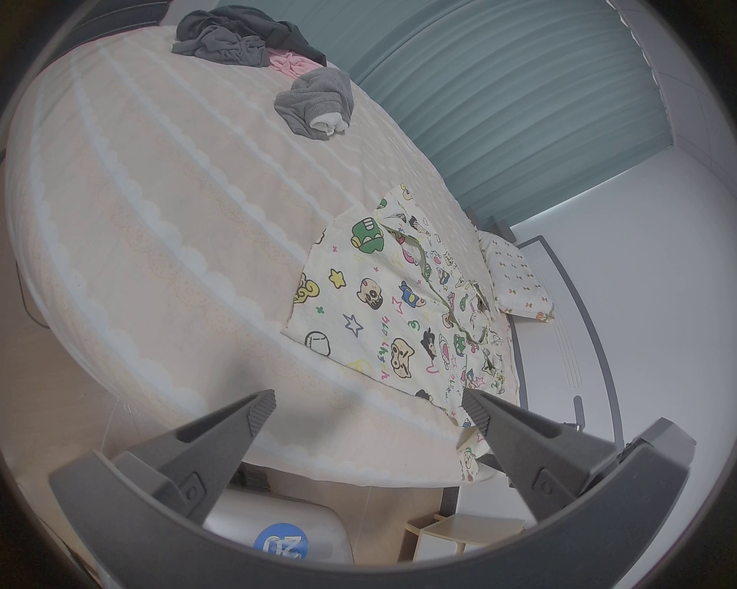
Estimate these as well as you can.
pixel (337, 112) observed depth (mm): 279
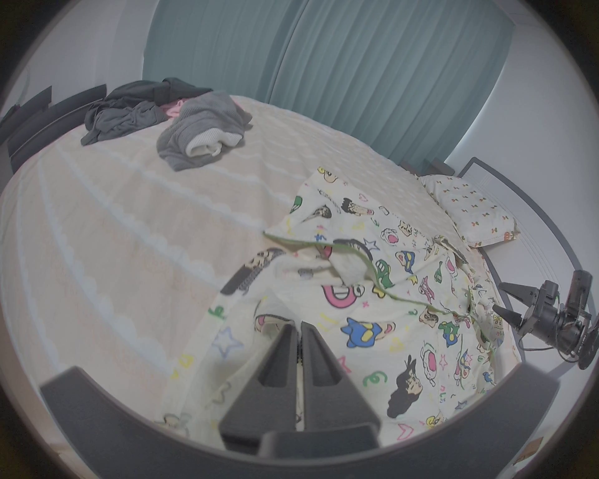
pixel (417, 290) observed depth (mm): 190
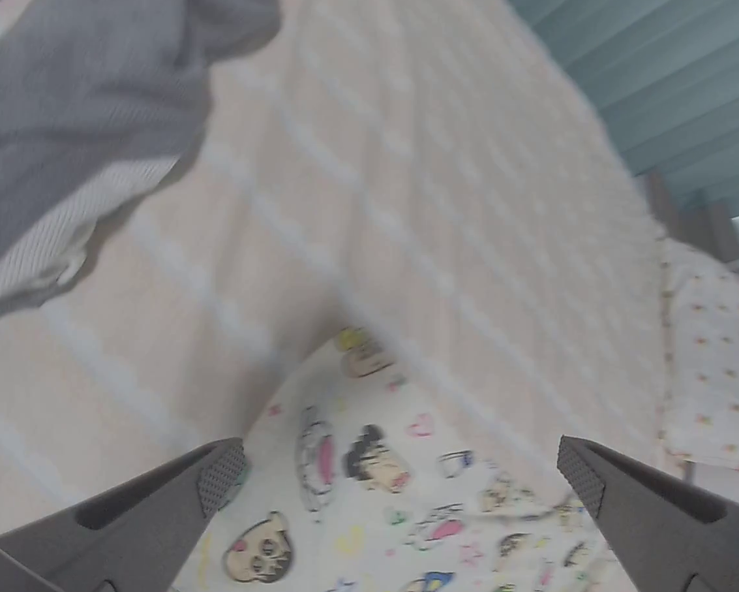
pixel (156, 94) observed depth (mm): 165
